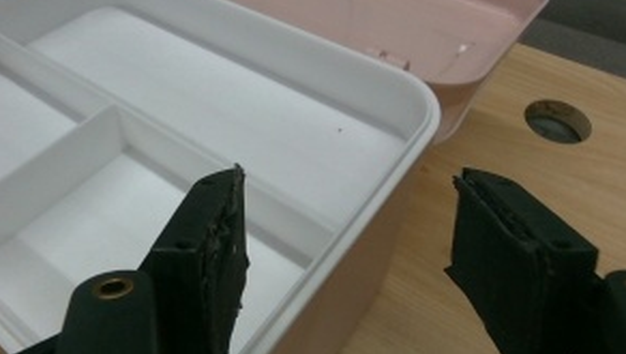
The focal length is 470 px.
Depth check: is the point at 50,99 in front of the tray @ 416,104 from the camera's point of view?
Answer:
no
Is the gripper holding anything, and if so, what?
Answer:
The gripper's fingers are open on either side of the container's edge, and it doesn't appear to be gripping anything.
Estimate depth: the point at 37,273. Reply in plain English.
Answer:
It's roughly 15.8 centimetres from the lens.
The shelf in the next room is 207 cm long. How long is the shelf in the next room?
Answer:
The shelf in the next room is 207 cm long.
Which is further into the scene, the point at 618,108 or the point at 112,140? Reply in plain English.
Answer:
the point at 618,108
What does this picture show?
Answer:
Two black gripper fingers are over the edge of a white tray with compartments, set in a pinkish box on a wooden surface, with a pink container behind it.
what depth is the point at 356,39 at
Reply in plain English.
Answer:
I'd estimate 26.3 centimetres.
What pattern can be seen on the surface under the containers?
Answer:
Light wood grain
